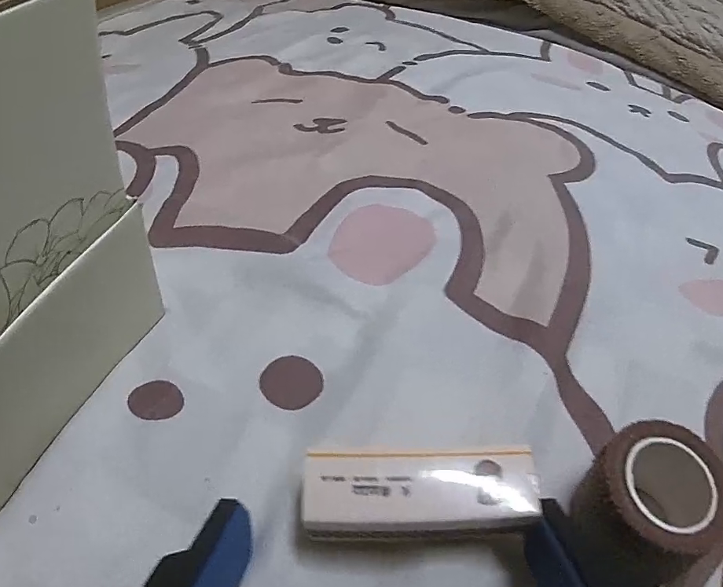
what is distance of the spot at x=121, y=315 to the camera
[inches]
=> Roughly 5.7 inches
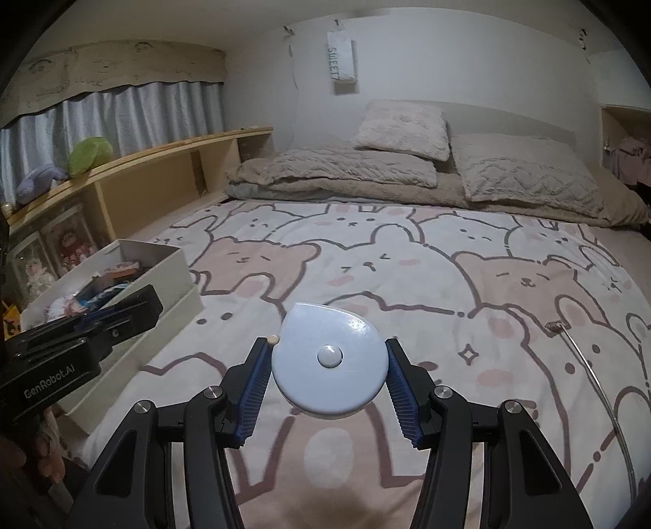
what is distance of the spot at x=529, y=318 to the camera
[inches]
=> Roughly 11.4 inches
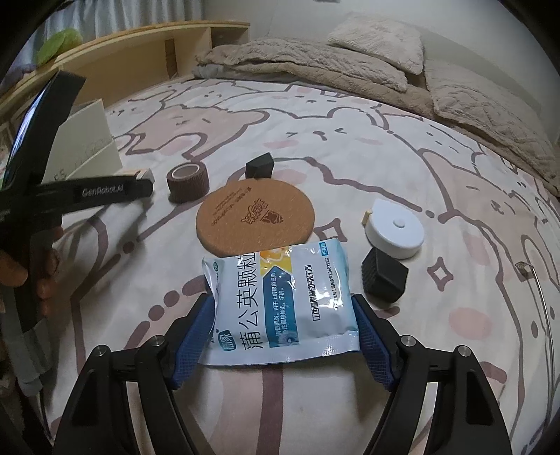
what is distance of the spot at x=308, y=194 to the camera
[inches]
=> Roughly 7.8 inches
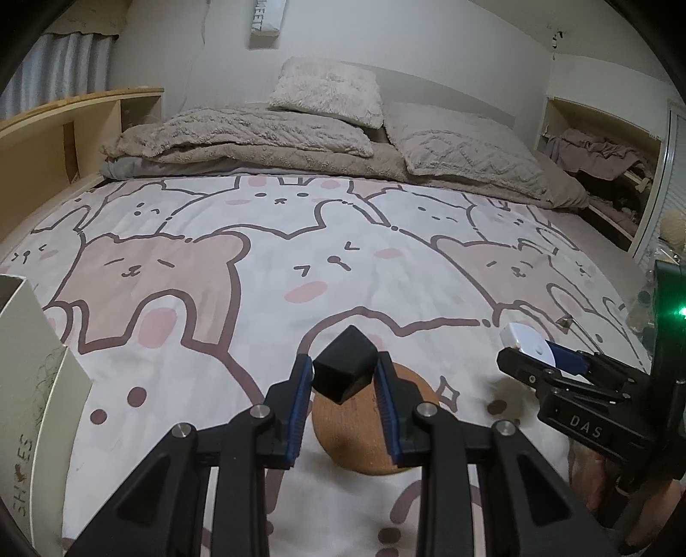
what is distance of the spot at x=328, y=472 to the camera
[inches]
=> Roughly 5.6 inches
